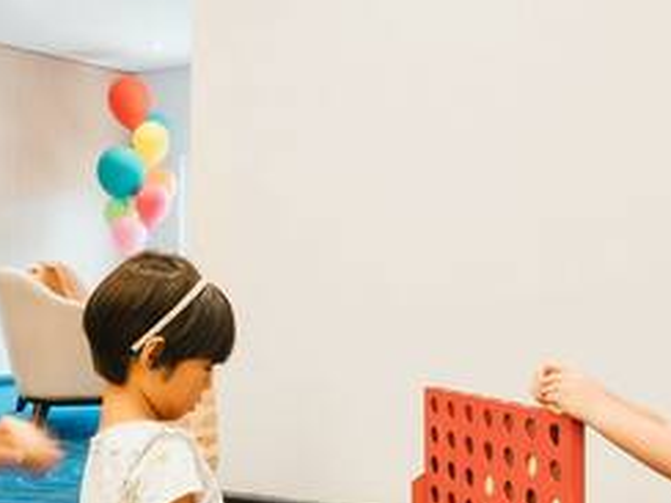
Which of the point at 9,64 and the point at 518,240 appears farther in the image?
the point at 9,64

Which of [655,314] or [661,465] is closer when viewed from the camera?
[661,465]

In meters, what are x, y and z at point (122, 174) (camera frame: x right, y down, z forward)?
(-1.55, -0.55, 8.47)

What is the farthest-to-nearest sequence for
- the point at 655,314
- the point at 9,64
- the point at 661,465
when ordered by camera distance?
1. the point at 9,64
2. the point at 655,314
3. the point at 661,465

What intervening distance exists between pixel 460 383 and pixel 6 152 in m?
7.50

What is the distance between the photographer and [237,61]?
3981 mm

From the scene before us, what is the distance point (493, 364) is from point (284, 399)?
773 mm

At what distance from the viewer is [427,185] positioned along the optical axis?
356 centimetres

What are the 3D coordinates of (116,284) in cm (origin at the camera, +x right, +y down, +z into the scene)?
(-33, 5, 175)

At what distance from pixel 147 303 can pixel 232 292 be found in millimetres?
2216

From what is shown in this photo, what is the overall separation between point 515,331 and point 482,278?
19cm

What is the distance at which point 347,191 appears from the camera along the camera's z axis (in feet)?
12.2

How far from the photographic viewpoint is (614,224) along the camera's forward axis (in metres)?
3.22

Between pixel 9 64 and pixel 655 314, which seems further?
pixel 9 64

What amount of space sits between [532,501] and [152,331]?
69 centimetres

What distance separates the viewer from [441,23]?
3558mm

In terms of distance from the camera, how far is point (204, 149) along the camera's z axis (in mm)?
4048

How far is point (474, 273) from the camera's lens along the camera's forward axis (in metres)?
3.46

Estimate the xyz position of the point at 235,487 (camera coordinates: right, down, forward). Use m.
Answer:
(-0.34, 0.81, 3.92)

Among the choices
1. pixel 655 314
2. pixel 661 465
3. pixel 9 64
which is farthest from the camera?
pixel 9 64

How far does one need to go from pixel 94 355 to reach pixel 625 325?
1.79 metres

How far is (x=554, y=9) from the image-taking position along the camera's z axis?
336 cm

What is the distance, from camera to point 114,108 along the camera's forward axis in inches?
355
